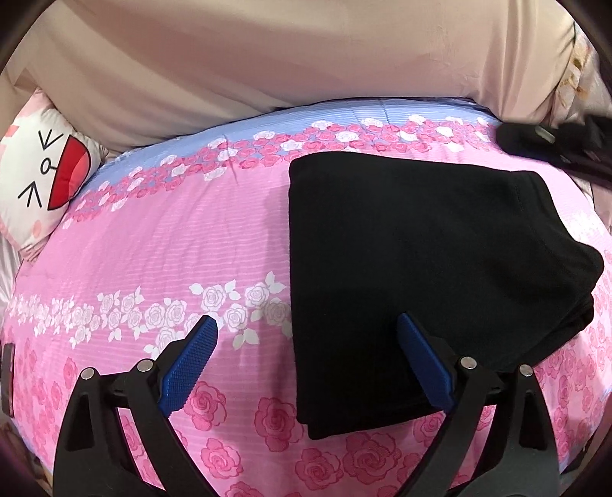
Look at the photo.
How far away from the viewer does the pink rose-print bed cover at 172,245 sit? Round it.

Roughly 9 in.

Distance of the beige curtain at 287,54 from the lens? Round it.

11 in, roughly.

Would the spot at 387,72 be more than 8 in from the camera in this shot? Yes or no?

Yes

